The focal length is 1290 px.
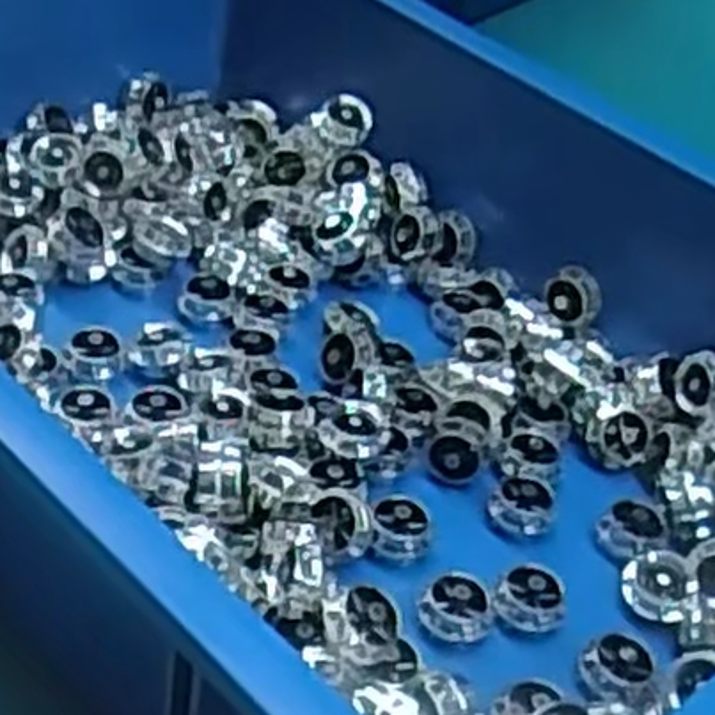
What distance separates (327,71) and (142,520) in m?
0.371

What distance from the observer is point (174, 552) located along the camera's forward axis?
12.04 inches

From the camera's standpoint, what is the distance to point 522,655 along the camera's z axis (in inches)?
17.15

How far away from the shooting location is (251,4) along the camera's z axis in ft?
2.084

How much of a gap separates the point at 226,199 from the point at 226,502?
7.99 inches

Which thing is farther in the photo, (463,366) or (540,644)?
(463,366)

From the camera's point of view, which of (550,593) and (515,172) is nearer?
(550,593)

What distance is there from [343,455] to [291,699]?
196mm

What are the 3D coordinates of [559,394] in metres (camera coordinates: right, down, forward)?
(0.081, 0.015, 0.523)

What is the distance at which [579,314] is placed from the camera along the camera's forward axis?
561 mm

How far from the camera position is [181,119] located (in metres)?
0.617

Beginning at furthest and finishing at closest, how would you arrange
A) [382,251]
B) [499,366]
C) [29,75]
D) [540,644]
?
[29,75] > [382,251] > [499,366] > [540,644]

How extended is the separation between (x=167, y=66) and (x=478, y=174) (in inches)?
6.94

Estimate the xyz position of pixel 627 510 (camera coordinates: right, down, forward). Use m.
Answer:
(0.100, 0.057, 0.485)

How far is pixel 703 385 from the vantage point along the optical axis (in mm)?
521

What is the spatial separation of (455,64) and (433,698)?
305mm

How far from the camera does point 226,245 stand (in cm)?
57.3

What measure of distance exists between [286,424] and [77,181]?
16.5 cm

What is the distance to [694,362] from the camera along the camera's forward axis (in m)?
0.525

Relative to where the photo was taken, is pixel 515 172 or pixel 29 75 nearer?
pixel 515 172

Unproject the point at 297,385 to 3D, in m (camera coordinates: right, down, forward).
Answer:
(-0.024, 0.011, 0.506)

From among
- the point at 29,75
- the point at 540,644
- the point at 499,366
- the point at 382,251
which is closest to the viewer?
the point at 540,644

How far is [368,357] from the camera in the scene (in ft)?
1.712
